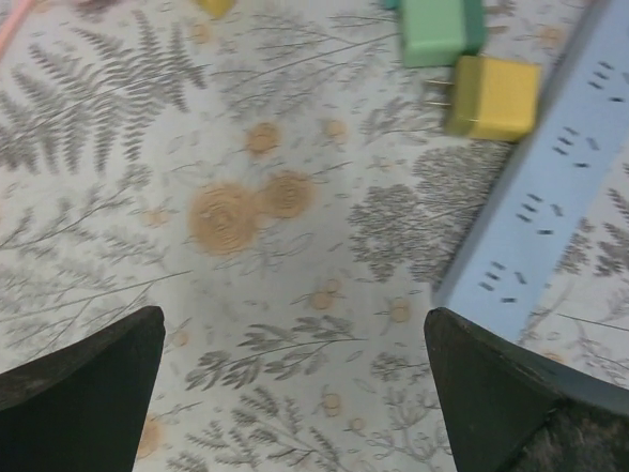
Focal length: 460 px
Input: Which side of the image centre has room free of the loose yellow plug located at (493,96), left or right?
Output: left
Input: Starting at the blue power strip located at (567,161) in the picture, which horizontal direction leads away from the loose green plug located at (441,29), left or right?
Output: right
Input: Does a rightward nudge carry the loose green plug located at (441,29) toward the centre or away from the centre of the image?
Output: away from the centre
Input: If I slice the image with a vertical cut through the gripper, which piece, right or left, would contain the loose yellow plug located at (493,96)?
Output: right
